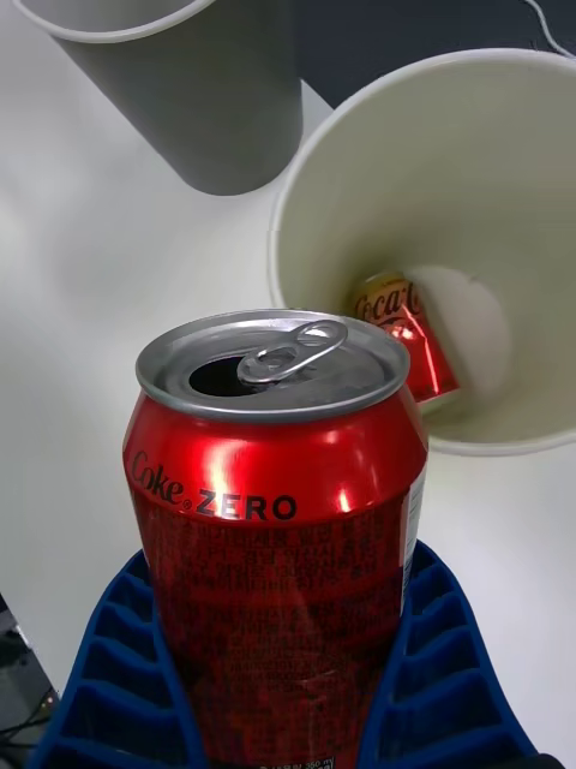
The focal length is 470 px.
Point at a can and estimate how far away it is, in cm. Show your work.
Pixel: (396, 305)
Edge pixels: (368, 279), (454, 396)
Size in pixels = √((454 − 368)² + (396 − 279)²) = 145 px
True size ≈ 12.7 cm
Distance = focal length × true size ÷ size in pixels = 470 × 12.7 ÷ 145 = 41.2 cm
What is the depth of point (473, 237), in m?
0.391
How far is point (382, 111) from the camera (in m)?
0.261
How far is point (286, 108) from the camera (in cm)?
44.3
